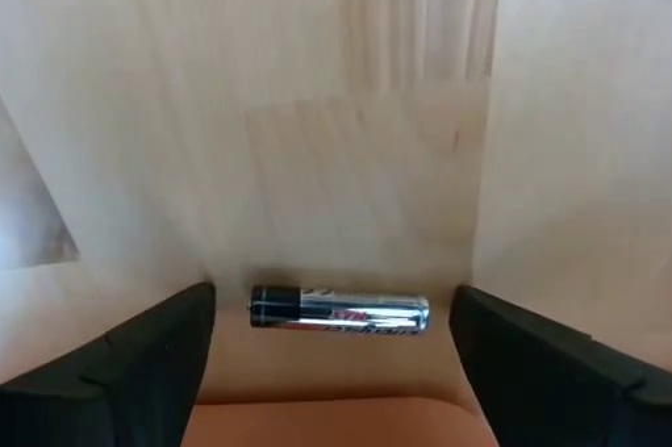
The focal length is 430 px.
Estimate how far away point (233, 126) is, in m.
0.08
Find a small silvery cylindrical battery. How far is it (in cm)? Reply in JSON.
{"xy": [293, 308], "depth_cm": 9.7}
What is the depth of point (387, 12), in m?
0.07
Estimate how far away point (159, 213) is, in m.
0.09
